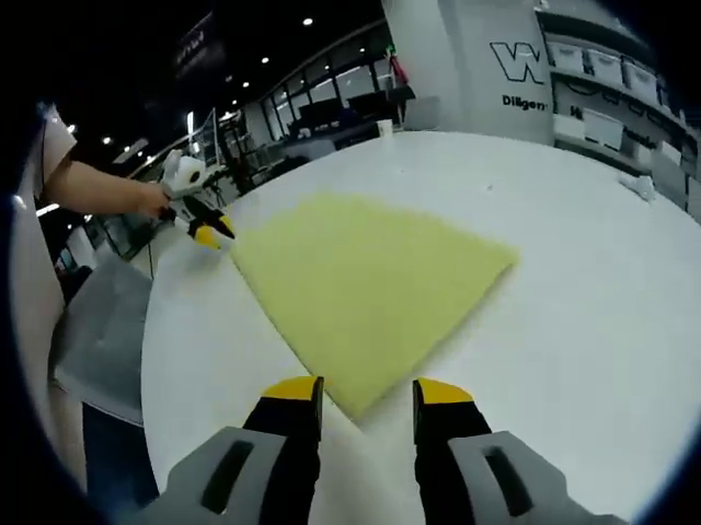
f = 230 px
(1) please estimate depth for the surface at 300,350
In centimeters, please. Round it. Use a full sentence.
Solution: The surface at 300,350 has a depth from the camera of 18 cm.
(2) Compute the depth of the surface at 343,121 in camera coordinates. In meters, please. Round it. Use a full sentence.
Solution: In camera coordinates, the surface at 343,121 has a depth of 2.36 m.
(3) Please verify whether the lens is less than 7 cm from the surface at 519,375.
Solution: no
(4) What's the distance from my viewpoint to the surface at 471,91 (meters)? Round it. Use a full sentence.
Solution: The surface at 471,91 has a depth from the camera of 1.70 m.
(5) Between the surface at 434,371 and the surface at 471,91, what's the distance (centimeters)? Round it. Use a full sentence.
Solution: From the surface at 434,371 to the surface at 471,91 it is 277 cm.
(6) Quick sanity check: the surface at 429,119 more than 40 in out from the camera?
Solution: yes
